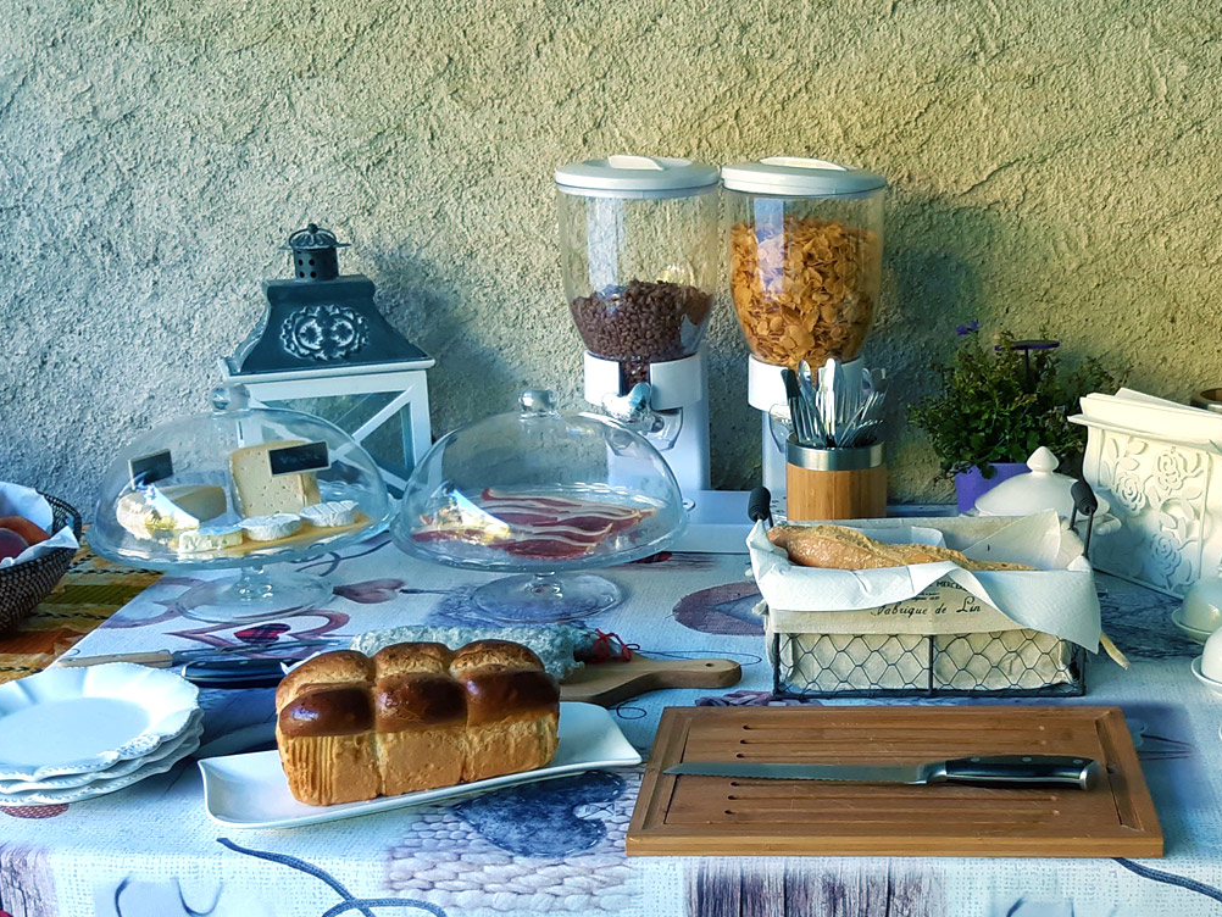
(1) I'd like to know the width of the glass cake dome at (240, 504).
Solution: About 27 cm
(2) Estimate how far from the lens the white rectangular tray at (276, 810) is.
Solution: About 150 cm
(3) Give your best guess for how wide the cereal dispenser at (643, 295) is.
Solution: About 16 cm
